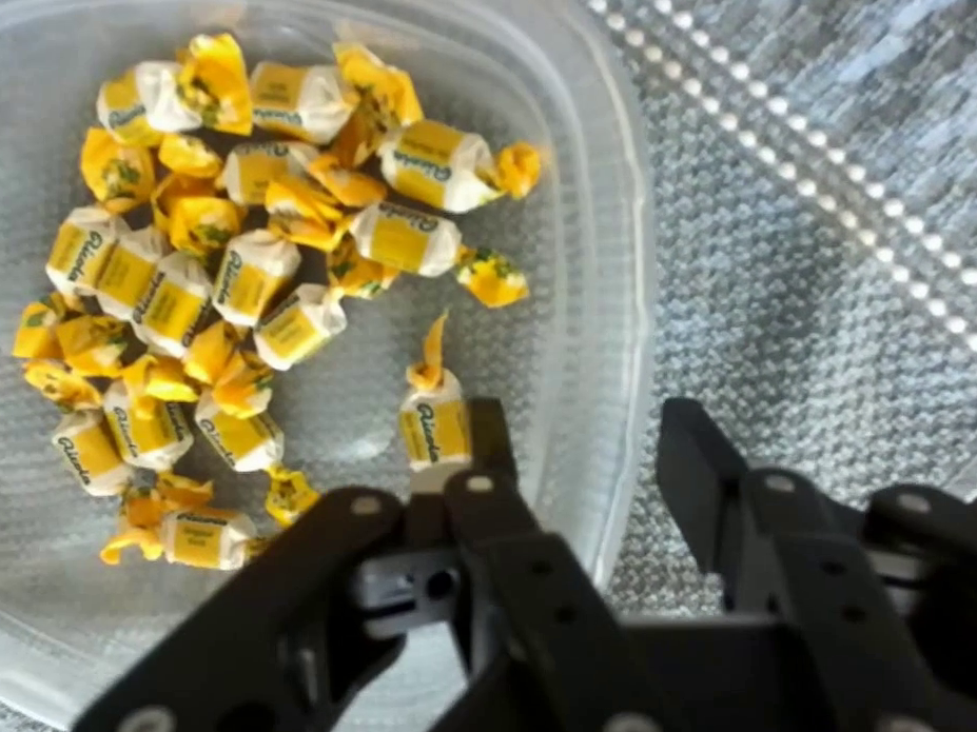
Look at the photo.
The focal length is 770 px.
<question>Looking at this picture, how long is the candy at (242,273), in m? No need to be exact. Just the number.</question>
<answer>0.02</answer>
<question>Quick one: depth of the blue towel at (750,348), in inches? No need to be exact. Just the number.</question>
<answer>7</answer>
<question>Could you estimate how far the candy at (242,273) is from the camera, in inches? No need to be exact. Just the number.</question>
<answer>7</answer>
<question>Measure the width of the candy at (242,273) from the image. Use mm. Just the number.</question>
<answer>15</answer>
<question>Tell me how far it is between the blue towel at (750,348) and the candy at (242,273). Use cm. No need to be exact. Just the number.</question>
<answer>12</answer>
